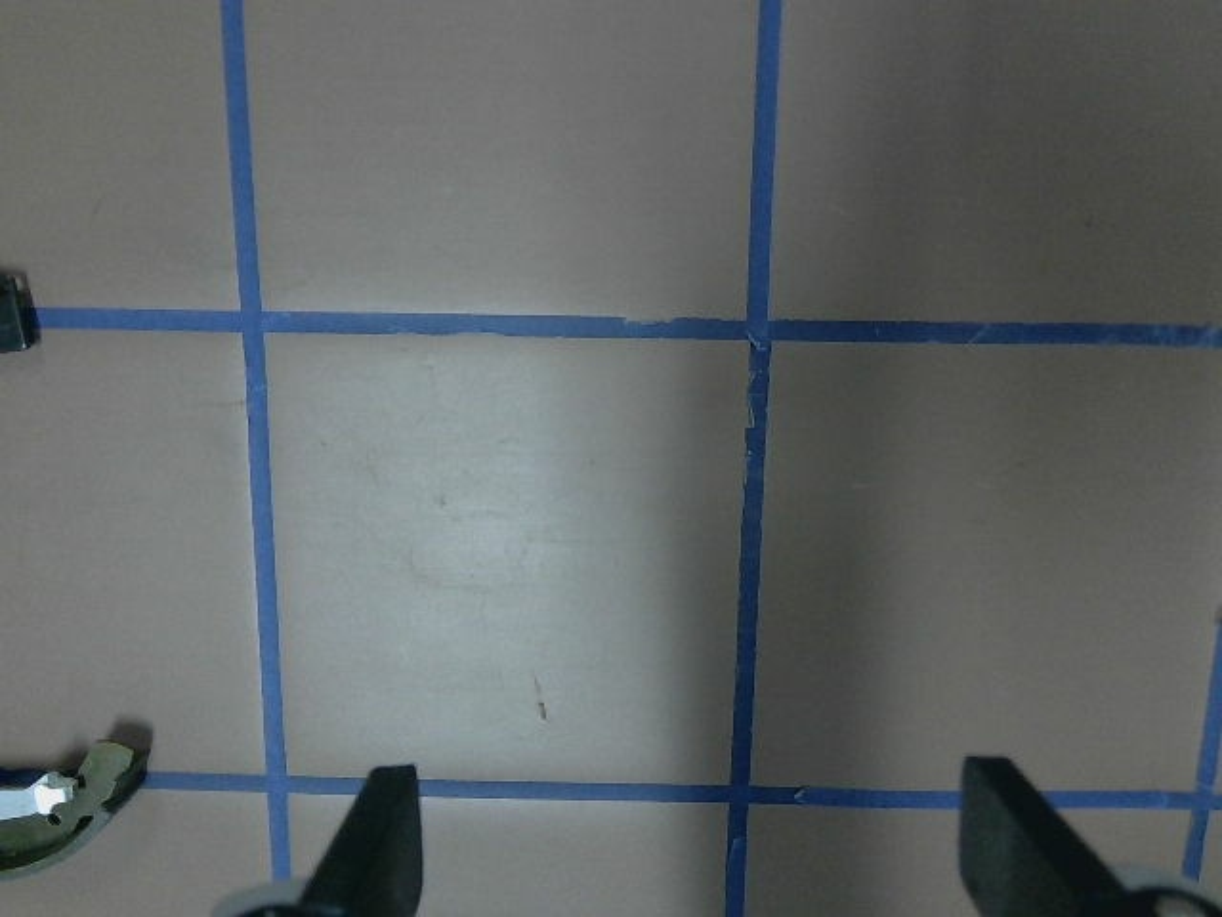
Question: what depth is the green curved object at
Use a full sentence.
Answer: The green curved object appears at a camera distance of 0.440 meters.

